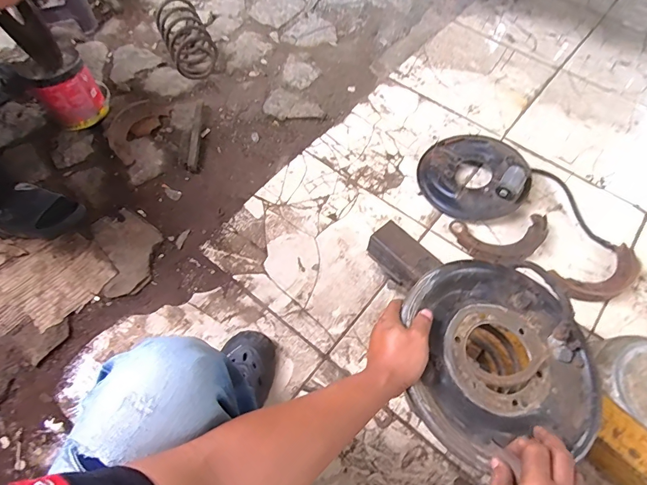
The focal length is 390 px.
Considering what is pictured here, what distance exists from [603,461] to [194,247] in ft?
2.861

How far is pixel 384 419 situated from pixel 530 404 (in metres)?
0.324

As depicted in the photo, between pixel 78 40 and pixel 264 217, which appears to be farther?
pixel 78 40

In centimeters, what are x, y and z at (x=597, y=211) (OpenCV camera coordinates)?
(69.5, -8.0, 101.5)

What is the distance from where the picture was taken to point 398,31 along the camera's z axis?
1380 millimetres

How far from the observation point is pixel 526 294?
22.69 inches

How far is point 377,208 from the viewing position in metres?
1.011

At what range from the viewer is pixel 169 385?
31.8cm

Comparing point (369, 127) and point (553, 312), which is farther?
point (369, 127)

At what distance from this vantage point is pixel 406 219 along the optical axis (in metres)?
0.996

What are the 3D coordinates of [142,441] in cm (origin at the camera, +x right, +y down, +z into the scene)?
(-13.9, 15.3, 29.9)

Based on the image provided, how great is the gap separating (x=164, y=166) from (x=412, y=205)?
66.6 cm

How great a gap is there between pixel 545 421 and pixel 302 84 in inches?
41.80

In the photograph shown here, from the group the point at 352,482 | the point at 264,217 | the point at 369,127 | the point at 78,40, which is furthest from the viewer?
the point at 78,40

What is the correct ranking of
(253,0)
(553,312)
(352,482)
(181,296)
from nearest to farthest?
1. (553,312)
2. (352,482)
3. (181,296)
4. (253,0)

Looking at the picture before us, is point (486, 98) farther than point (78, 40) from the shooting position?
No

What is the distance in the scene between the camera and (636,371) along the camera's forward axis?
27.19 inches

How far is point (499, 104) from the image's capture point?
3.934 ft

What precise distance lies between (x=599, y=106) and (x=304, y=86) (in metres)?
0.896

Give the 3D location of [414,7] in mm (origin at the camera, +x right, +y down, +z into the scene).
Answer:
(328, -853, 1431)

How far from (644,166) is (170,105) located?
1.350 meters

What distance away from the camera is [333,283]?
2.941 feet

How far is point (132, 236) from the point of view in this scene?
92.2cm
